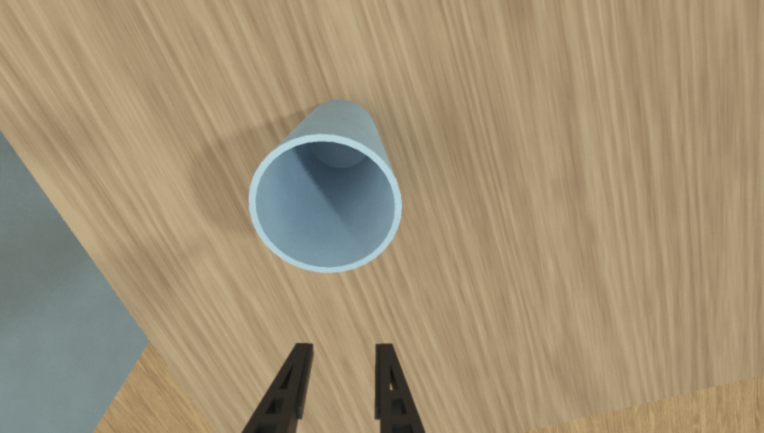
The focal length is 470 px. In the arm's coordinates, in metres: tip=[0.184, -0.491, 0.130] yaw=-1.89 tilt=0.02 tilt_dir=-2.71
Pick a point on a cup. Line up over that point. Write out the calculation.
Cup: at (327, 192)
Spot straight below the gripper: (359, 148)
Error right in the image ≈ -0.019 m
Error up in the image ≈ -0.017 m
Image right, in the arm's axes = (cos(yaw), sin(yaw)) = (cos(-1.89), sin(-1.89)) = (-0.314, -0.949)
Image up, in the arm's axes = (-sin(yaw), cos(yaw)) = (0.949, -0.314)
Move = error right * image right + error up * image up = -0.019 * (-0.314, -0.949) + (-0.017) * (0.949, -0.314) = (-0.010, 0.023) m
Goal = tip + move = (0.184, -0.491) + (-0.010, 0.023) = (0.174, -0.468) m
Length of the move = sqrt((-0.010)^2 + 0.023^2) = 0.025 m
Already lined up (within 0.02 m)? 0.025 >= 0.02, so no
